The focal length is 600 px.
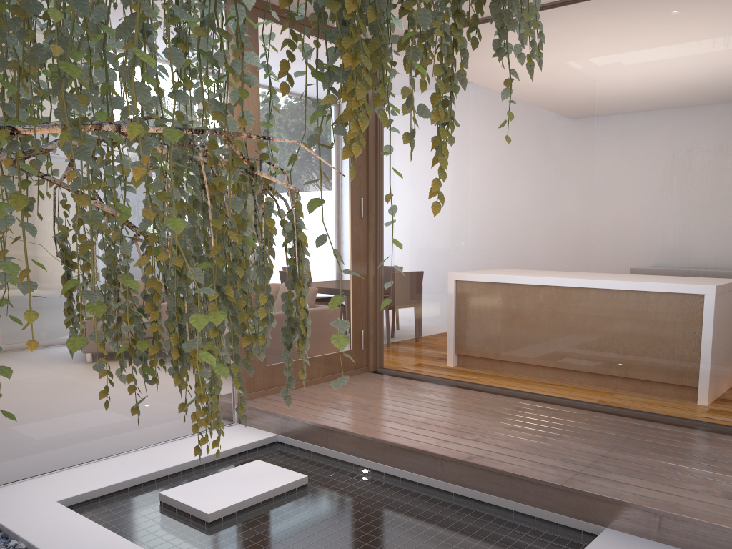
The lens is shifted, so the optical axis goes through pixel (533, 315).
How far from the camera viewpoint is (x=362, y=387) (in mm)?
4201

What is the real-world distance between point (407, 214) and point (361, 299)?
0.74 meters

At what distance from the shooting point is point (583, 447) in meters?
3.03

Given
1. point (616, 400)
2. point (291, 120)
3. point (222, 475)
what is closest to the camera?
point (222, 475)

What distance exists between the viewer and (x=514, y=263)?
3954 millimetres

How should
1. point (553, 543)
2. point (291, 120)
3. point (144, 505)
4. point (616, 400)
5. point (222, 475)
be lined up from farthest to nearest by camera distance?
point (291, 120)
point (616, 400)
point (222, 475)
point (144, 505)
point (553, 543)

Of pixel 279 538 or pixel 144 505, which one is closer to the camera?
pixel 279 538

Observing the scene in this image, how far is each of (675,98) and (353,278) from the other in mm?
2573

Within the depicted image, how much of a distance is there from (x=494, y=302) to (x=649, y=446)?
153 centimetres

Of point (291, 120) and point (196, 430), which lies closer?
point (196, 430)

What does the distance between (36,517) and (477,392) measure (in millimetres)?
2337

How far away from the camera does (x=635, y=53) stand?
11.1 feet

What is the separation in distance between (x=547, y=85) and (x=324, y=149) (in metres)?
1.62

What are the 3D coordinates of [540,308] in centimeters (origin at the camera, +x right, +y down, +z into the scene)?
(3, -4, 388)

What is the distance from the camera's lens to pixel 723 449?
3028mm

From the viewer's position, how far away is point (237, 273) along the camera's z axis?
3.57 ft

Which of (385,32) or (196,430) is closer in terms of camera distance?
(385,32)

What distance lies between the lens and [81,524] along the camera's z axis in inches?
96.3

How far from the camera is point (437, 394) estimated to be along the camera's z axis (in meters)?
4.03

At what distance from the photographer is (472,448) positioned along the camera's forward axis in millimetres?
2992

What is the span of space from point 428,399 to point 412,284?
0.97 meters

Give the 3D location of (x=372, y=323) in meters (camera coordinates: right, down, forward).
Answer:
(-1.25, 0.06, 4.62)

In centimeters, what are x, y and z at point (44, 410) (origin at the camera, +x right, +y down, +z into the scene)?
(-237, 46, 291)
